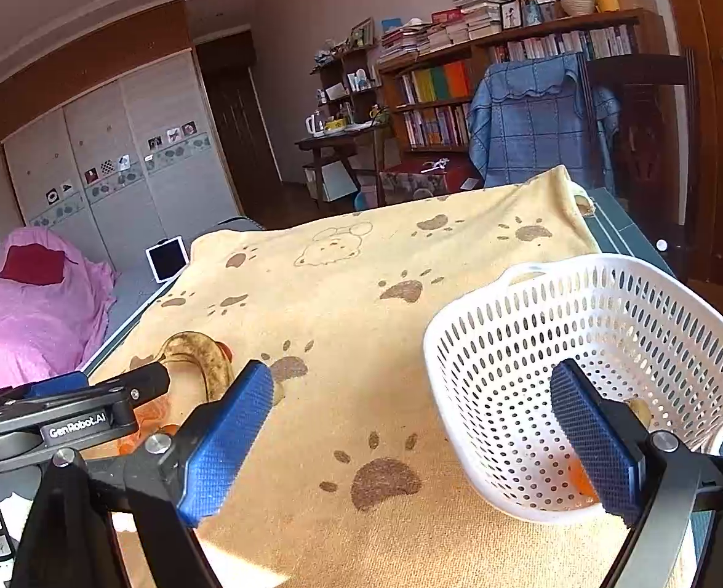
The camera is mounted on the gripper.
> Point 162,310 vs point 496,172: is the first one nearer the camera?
yep
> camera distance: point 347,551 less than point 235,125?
yep
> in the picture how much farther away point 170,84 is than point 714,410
9.6 ft
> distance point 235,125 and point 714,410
19.1 ft
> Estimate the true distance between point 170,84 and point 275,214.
6.0 ft
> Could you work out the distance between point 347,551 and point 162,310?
1.6 ft
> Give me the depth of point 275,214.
12.8 ft
